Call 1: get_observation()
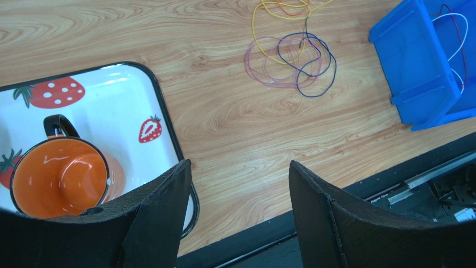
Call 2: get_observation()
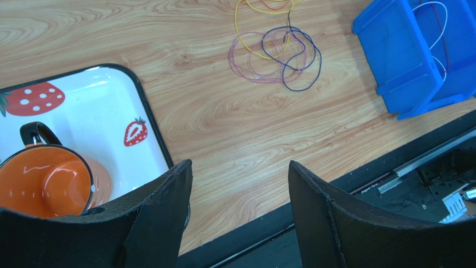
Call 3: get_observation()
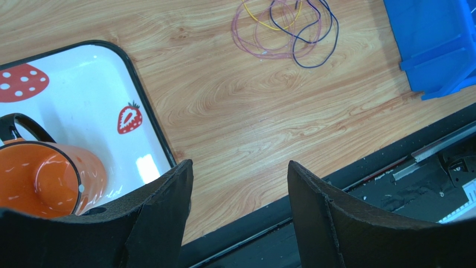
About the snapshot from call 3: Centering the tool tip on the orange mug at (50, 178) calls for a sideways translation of 0.228 m to the left.
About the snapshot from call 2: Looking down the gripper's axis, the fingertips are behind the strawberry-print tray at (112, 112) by 0.163 m.
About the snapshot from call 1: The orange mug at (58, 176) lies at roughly 0.302 m from the camera.
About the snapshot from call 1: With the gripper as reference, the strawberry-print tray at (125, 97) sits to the left.
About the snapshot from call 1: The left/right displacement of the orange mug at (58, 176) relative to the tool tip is 0.230 m to the left.
